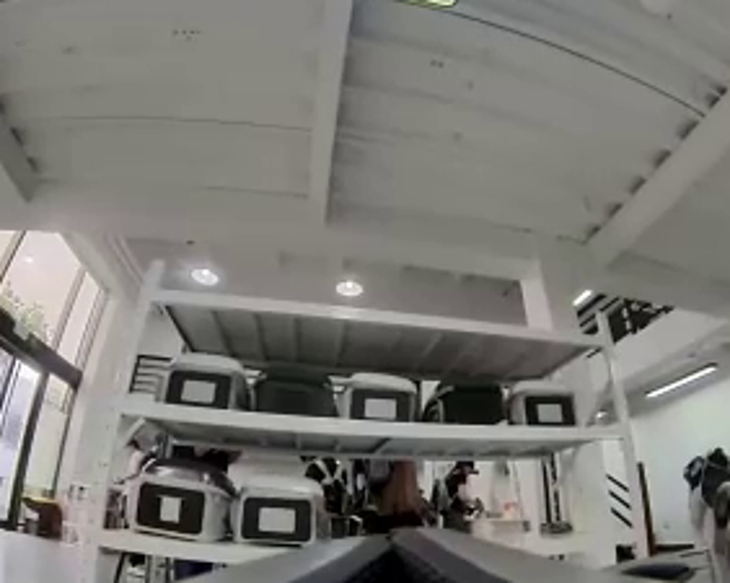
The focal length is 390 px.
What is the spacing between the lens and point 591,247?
2.534 meters

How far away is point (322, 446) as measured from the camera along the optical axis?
5.226ft

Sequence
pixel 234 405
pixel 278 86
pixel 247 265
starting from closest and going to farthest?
1. pixel 234 405
2. pixel 278 86
3. pixel 247 265

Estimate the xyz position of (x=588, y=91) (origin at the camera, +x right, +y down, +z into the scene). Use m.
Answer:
(1.046, -0.976, 1.638)

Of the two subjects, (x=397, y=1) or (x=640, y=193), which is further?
(x=640, y=193)

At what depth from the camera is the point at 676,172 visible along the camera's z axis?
1.816m

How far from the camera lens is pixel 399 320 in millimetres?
1475

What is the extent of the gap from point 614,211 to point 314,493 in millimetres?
2418

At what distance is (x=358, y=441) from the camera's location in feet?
4.834

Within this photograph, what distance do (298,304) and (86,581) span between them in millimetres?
1150

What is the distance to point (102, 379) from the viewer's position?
195.80 inches

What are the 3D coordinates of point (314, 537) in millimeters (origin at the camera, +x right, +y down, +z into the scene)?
(-169, 797, 1109)

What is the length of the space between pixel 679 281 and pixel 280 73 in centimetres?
322.7

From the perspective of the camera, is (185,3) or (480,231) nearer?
(185,3)

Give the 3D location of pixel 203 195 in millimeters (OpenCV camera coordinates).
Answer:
(-961, -588, 2246)

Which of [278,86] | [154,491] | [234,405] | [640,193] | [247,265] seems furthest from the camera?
[247,265]

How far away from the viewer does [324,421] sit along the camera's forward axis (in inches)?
48.36

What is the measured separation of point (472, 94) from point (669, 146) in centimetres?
117.2

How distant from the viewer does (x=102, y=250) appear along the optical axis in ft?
16.431

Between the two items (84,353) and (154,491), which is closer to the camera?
(154,491)

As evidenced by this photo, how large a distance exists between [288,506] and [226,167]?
5.884 feet

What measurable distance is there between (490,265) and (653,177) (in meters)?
1.131

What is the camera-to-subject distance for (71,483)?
13.037 ft
